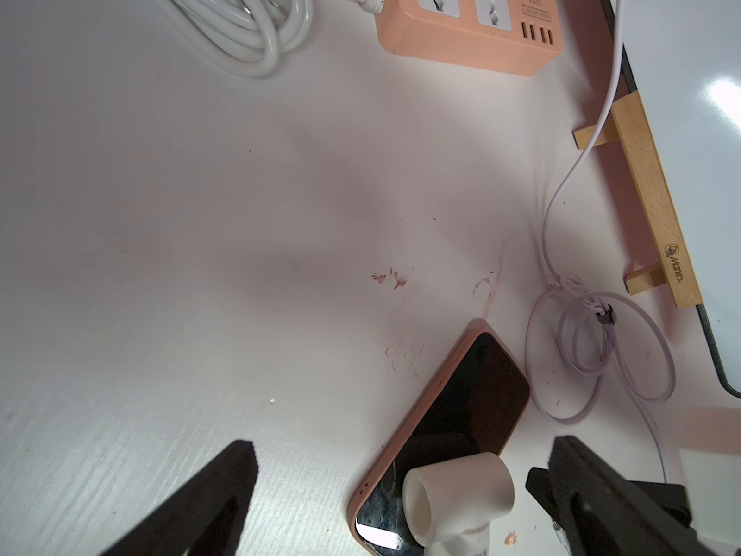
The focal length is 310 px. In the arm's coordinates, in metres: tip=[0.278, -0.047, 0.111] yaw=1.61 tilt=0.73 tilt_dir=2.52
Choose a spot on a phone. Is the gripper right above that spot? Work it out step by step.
Phone: at (468, 399)
Going straight down, the gripper lands at: (320, 381)
Gap right in the picture ≈ 0.103 m
Gap up in the picture ≈ -0.022 m
Picture right, in the arm's axes = (cos(yaw), sin(yaw)) = (cos(1.61), sin(1.61)) = (-0.039, 0.999)
Picture up, in the arm's axes = (-sin(yaw), cos(yaw)) = (-0.999, -0.039)
Move = gap right · picture right + gap up · picture up = 0.103 · (-0.039, 0.999) + (-0.022) · (-0.999, -0.039) = (0.018, 0.104) m
New position = tip + move = (0.278, -0.047) + (0.018, 0.104) = (0.296, 0.057) m
Distance to move = √(0.018² + 0.104²) = 0.106 m
Lined up (within 0.02 m)? 0.106 ≥ 0.02, so no
